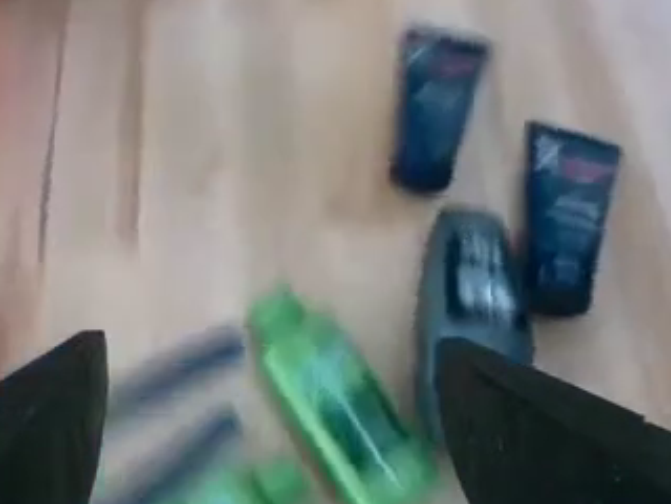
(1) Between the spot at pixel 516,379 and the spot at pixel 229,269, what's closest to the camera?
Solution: spot at pixel 516,379
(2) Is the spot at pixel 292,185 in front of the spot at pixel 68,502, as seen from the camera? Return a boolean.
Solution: false
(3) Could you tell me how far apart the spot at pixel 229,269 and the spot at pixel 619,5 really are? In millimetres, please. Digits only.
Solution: 268
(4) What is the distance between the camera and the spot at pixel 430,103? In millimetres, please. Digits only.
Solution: 336
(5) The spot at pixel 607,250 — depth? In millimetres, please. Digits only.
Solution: 344
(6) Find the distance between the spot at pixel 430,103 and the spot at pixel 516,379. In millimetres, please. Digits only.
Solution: 258
